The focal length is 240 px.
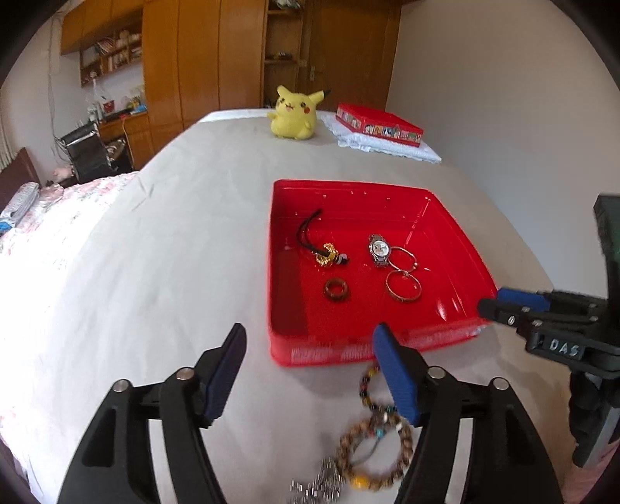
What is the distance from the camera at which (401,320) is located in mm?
255

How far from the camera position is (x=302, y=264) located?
0.300 metres

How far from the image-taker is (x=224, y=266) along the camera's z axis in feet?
0.935

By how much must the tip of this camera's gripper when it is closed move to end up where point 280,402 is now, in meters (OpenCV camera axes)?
(-0.026, 0.089, 0.056)

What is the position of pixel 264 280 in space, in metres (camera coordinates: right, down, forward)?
(-0.053, 0.020, 0.277)

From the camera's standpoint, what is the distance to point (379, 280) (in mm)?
292

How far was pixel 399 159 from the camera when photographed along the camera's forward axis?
0.603 m

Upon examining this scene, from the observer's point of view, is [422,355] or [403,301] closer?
[422,355]

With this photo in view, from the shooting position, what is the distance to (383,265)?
0.304 m

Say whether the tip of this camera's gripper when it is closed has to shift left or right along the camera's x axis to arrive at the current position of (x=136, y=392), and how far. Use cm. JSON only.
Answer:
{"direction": "left", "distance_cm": 6.2}

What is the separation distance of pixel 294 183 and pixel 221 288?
0.170m

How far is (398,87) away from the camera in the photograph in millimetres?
1797

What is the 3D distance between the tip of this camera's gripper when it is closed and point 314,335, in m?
0.114

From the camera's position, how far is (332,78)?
196.3cm

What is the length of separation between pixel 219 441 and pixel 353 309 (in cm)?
19.6

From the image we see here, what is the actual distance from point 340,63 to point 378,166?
2.280m

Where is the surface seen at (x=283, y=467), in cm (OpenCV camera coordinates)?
(-2.3, 17.0, 14.3)

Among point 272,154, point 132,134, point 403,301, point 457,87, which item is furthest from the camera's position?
point 132,134

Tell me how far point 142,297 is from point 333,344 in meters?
0.236

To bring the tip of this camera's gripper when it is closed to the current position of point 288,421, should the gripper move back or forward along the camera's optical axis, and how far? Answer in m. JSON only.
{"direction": "forward", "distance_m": 0.043}

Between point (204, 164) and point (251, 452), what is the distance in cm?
54.8

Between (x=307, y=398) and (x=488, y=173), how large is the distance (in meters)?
1.418

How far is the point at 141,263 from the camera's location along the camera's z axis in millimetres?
274

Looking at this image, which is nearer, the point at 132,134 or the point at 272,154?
the point at 272,154

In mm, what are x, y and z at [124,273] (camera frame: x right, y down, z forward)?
(-261, 14, 258)

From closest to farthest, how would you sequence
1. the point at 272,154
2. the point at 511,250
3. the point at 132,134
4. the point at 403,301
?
the point at 403,301
the point at 511,250
the point at 272,154
the point at 132,134

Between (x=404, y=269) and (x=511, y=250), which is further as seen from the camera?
(x=511, y=250)
